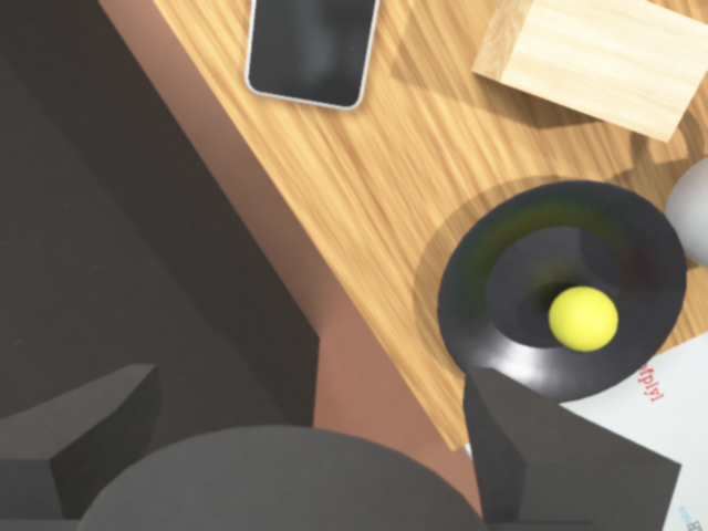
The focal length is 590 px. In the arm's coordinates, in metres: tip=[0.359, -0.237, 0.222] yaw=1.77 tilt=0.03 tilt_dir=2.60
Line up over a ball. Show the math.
Ball: pixel (583, 319)
Going straight down, the gripper lands at: (332, 159)
Offset right in the picture ≈ 0.160 m
Offset up in the picture ≈ -0.091 m
Picture right, in the arm's axes = (cos(yaw), sin(yaw)) = (cos(1.77), sin(1.77)) = (-0.198, 0.980)
Picture up, in the arm's axes = (-sin(yaw), cos(yaw)) = (-0.980, -0.198)
Move = offset right × picture right + offset up × picture up = 0.160 × (-0.198, 0.980) + (-0.091) × (-0.980, -0.198) = (0.057, 0.175) m
New position = tip + move = (0.359, -0.237) + (0.057, 0.175) = (0.416, -0.062) m
Distance to move = √(0.057² + 0.175²) = 0.184 m
Lined up before moving (within 0.02 m)? 0.184 ≥ 0.02, so no
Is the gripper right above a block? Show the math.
Block: pixel (600, 58)
Going straight down, the gripper lands at: (332, 159)
Offset right in the picture ≈ 0.132 m
Offset up in the picture ≈ 0.067 m
Picture right, in the arm's axes = (cos(yaw), sin(yaw)) = (cos(1.77), sin(1.77)) = (-0.198, 0.980)
Picture up, in the arm's axes = (-sin(yaw), cos(yaw)) = (-0.980, -0.198)
Move = offset right × picture right + offset up × picture up = 0.132 × (-0.198, 0.980) + 0.067 × (-0.980, -0.198) = (-0.092, 0.116) m
New position = tip + move = (0.359, -0.237) + (-0.092, 0.116) = (0.267, -0.121) m
Distance to move = √((-0.092)² + 0.116²) = 0.148 m
Lined up (within 0.02 m)? 0.148 ≥ 0.02, so no
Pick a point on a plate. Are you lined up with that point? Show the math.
Plate: pixel (550, 261)
Going straight down, the gripper lands at: (332, 159)
Offset right in the picture ≈ 0.148 m
Offset up in the picture ≈ -0.069 m
Picture right, in the arm's axes = (cos(yaw), sin(yaw)) = (cos(1.77), sin(1.77)) = (-0.198, 0.980)
Picture up, in the arm's axes = (-sin(yaw), cos(yaw)) = (-0.980, -0.198)
Move = offset right × picture right + offset up × picture up = 0.148 × (-0.198, 0.980) + (-0.069) × (-0.980, -0.198) = (0.038, 0.159) m
New position = tip + move = (0.359, -0.237) + (0.038, 0.159) = (0.397, -0.078) m
Distance to move = √(0.038² + 0.159²) = 0.163 m
Lined up (within 0.02 m)? 0.163 ≥ 0.02, so no
